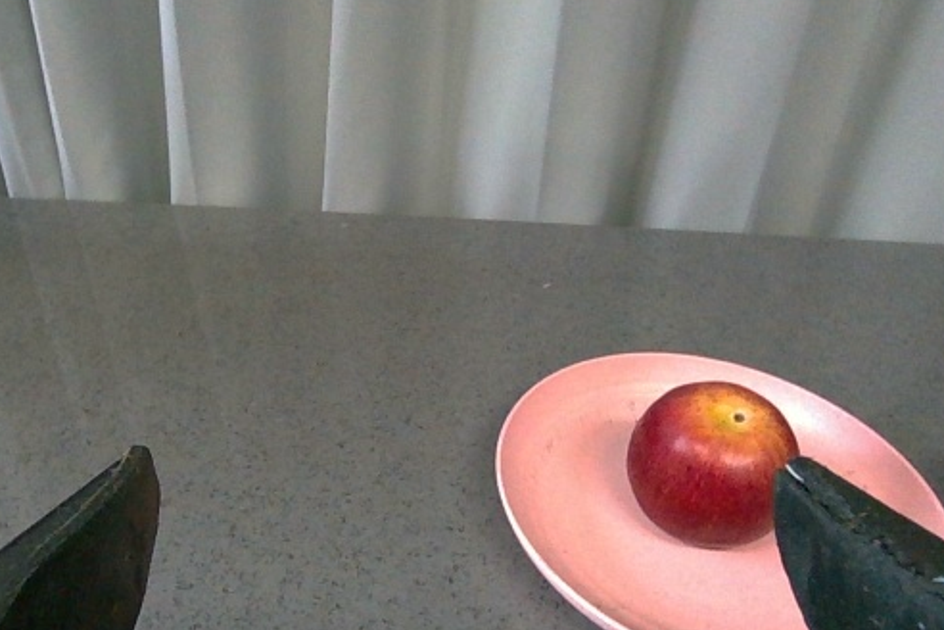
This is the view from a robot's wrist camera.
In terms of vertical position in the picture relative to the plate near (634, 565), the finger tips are further up.
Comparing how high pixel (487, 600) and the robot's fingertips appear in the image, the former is lower.
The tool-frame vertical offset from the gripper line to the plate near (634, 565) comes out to 22.6 cm down.
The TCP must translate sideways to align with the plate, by 11.3 cm to the right.
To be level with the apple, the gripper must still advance 20.3 cm.
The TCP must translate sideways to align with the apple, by 14.2 cm to the right.
